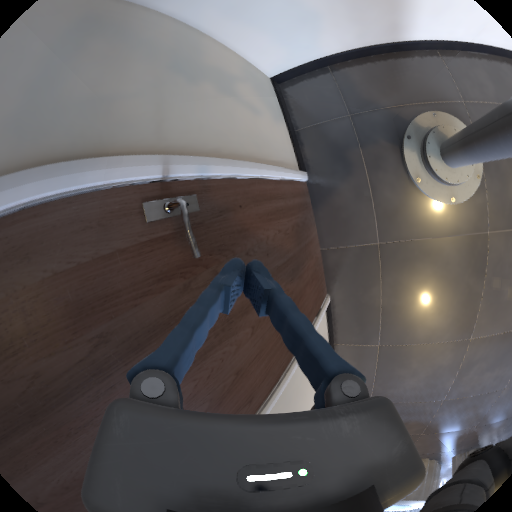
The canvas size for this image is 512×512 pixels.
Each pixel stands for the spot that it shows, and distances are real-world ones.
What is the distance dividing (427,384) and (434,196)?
1561 mm

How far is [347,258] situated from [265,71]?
1.313 m

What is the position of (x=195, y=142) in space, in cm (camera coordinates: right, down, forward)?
(-16.2, -30.4, 46.8)

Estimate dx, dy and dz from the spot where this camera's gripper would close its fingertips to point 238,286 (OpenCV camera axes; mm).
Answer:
(-3, 7, -21)

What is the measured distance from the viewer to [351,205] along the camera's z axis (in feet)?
3.620

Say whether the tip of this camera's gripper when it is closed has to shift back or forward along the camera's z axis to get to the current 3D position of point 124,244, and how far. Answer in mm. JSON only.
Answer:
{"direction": "forward", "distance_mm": 140}

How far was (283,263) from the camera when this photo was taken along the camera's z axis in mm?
823

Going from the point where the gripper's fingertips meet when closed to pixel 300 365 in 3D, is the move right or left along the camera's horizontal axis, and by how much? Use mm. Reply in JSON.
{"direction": "right", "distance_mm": 35}

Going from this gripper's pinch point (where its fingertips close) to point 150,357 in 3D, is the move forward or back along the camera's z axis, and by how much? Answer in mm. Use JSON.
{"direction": "back", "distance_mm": 106}

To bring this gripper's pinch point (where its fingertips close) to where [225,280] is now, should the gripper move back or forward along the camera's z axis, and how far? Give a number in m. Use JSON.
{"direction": "back", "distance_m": 0.039}

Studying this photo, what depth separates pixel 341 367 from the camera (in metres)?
0.078

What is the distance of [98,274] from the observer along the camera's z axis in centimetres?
27.0

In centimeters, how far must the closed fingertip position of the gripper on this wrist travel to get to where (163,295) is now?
27.6

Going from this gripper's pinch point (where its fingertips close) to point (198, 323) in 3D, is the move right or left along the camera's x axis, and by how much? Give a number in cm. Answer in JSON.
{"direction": "left", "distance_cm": 1.9}

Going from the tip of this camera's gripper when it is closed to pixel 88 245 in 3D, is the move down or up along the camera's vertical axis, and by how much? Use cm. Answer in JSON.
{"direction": "up", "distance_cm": 3.4}

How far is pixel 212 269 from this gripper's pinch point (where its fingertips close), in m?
0.338

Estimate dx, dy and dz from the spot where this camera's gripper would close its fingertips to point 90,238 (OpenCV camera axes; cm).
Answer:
(-26.8, -4.6, 8.5)

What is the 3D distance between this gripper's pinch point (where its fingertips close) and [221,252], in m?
0.365

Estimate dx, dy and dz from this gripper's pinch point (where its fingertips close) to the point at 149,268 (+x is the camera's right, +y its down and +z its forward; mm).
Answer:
(-197, 8, 181)

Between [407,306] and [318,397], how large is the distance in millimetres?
1426
